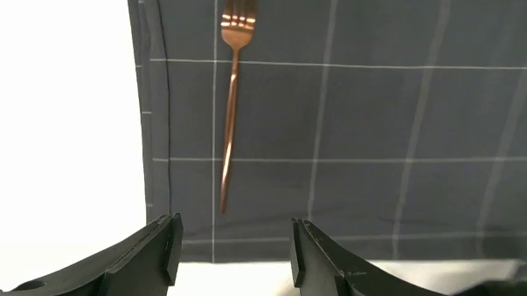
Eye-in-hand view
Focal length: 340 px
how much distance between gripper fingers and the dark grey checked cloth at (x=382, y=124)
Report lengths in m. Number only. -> 0.235
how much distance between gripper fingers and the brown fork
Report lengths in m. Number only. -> 0.203
